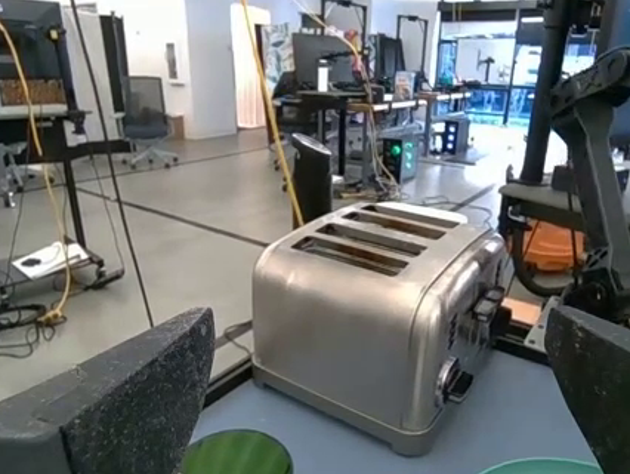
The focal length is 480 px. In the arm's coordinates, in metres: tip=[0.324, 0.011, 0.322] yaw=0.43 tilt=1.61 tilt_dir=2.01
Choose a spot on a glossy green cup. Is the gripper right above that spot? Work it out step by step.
Glossy green cup: pixel (237, 471)
Where the gripper would land: below the image
Error right in the image ≈ -0.083 m
Error up in the image ≈ 0.208 m
Image right, in the arm's axes = (cos(yaw), sin(yaw)) = (cos(0.43), sin(0.43)) = (0.909, 0.417)
Image up, in the arm's axes = (-sin(yaw), cos(yaw)) = (-0.417, 0.909)
Move = error right × image right + error up × image up = -0.083 × (0.909, 0.417) + 0.208 × (-0.417, 0.909) = (-0.162, 0.154) m
Target = tip + move = (0.324, 0.011) + (-0.162, 0.154) = (0.162, 0.165) m
Length of the move = √((-0.162)² + 0.154²) = 0.224 m
Lined up (within 0.02 m)? 0.224 ≥ 0.02, so no
